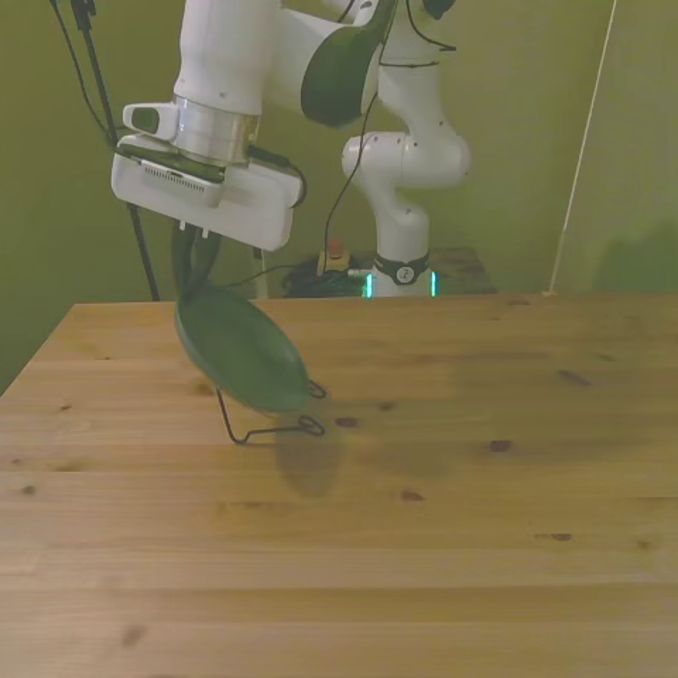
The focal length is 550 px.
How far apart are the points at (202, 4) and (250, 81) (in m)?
0.071
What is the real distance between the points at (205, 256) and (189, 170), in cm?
9.6
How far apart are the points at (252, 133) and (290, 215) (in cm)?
8.9
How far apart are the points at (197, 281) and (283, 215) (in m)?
0.145
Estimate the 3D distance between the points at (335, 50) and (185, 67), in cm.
14.4
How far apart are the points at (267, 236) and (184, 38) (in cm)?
19.3
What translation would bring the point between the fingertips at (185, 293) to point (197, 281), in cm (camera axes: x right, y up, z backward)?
1.5, 1.2, 0.8
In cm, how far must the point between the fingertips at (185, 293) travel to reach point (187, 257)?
4.9
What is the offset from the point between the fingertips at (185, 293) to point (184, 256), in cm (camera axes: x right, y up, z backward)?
0.6, 3.8, 3.2
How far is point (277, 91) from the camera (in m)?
0.569
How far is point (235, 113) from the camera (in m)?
0.514
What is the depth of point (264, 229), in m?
0.566
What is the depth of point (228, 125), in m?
0.517
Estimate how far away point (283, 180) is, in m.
0.550
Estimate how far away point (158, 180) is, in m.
0.575
